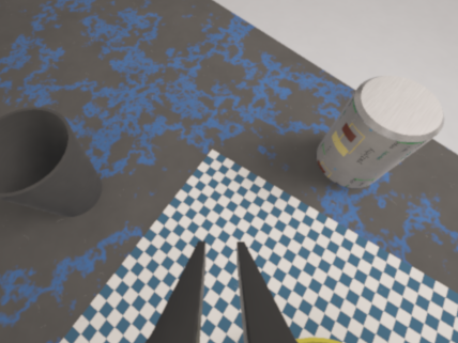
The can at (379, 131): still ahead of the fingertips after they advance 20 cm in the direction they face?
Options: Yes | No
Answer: No
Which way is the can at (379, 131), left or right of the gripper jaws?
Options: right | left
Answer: right
